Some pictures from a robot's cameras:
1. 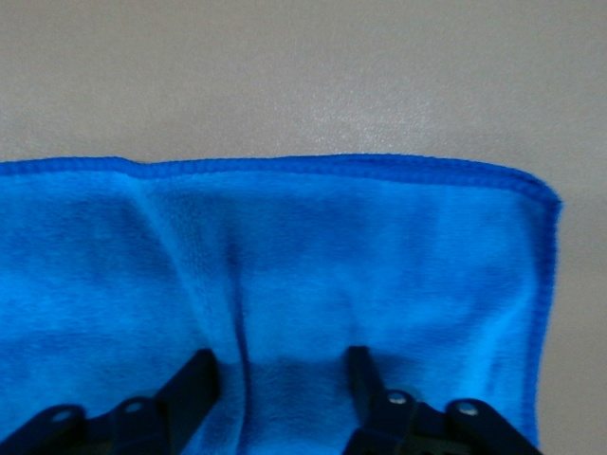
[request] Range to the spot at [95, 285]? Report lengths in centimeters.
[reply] 13.3 cm.
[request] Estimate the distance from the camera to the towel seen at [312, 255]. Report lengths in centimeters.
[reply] 13.6 cm.
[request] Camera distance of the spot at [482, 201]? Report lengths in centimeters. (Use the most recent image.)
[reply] 13.8 cm.
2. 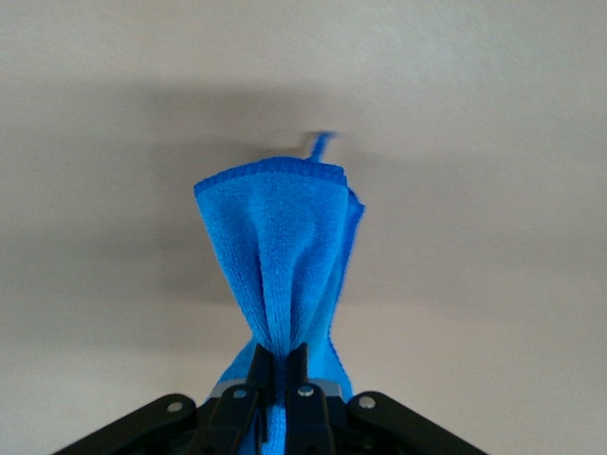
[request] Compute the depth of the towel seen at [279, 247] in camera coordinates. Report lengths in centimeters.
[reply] 15.3 cm.
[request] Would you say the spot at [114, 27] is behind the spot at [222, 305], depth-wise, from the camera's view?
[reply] No.
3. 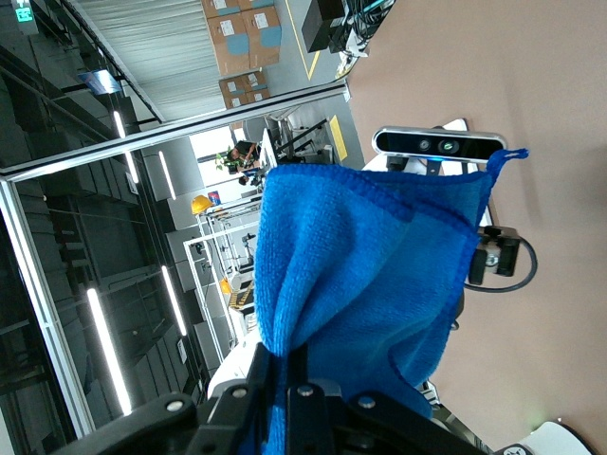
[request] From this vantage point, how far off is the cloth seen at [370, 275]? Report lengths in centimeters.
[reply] 14.8 cm.
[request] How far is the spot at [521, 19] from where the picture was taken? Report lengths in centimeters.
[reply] 53.6 cm.
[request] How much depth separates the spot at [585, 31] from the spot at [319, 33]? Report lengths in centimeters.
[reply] 60.4 cm.
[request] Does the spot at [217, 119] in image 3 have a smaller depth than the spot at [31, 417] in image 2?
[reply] No.
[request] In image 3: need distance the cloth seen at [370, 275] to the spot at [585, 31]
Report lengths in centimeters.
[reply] 51.8 cm.
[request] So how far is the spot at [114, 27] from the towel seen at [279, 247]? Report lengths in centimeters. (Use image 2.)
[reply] 22.6 cm.
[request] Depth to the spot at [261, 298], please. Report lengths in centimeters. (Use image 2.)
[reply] 15.5 cm.
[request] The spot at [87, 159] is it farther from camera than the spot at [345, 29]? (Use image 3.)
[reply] Yes.
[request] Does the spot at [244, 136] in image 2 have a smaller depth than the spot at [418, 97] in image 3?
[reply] Yes.
